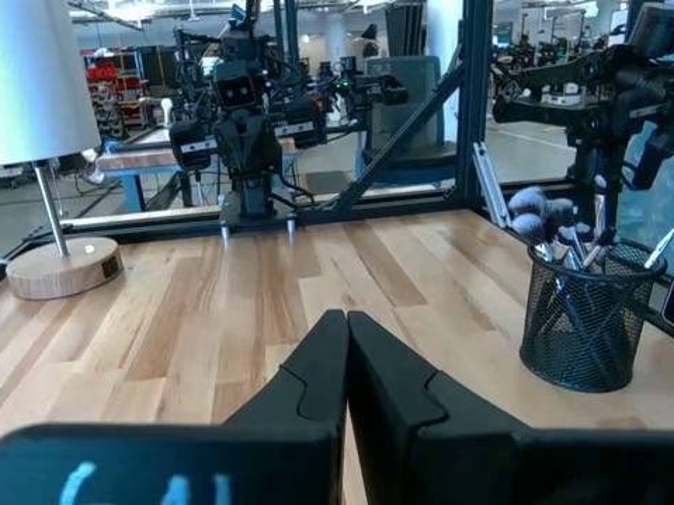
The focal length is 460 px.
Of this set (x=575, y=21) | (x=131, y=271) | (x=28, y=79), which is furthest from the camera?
(x=575, y=21)

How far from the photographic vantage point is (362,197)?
0.82m

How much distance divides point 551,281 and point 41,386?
1.413 feet

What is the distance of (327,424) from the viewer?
0.185 feet

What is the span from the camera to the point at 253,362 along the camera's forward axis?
0.41m

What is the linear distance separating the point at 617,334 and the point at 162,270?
1.719ft

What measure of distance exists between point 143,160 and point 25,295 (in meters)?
1.32

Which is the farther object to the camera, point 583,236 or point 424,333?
point 424,333

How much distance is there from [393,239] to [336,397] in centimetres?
62.2

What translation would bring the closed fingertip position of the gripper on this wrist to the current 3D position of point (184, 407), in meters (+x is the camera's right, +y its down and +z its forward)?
(-0.125, 0.103, 0.242)

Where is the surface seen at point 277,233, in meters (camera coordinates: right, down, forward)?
(-0.097, -0.030, 0.727)

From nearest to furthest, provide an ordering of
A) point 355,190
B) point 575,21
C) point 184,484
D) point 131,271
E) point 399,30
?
point 184,484 < point 131,271 < point 355,190 < point 399,30 < point 575,21

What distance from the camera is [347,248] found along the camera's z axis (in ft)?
2.12

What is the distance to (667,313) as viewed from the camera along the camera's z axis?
1.366 ft

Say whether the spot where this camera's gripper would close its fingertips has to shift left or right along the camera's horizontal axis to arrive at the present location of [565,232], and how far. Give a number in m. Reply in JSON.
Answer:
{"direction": "right", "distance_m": 0.164}

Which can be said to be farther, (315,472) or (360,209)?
(360,209)

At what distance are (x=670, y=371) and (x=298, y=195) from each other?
0.59 m

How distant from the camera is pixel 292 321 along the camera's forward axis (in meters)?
0.47

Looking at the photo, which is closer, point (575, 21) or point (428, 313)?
point (428, 313)

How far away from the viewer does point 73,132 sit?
1.681 ft

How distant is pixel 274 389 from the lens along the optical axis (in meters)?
0.07

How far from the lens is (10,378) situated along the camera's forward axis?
395 mm

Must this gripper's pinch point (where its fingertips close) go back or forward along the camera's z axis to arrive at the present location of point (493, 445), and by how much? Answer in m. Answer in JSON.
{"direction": "back", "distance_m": 0.067}

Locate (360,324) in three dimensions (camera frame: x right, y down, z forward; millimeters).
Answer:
(5, 15, 97)

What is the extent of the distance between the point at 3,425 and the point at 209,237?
0.42m

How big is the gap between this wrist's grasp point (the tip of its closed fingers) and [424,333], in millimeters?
343

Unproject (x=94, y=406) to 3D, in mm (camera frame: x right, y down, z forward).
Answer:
(-198, 125, 357)
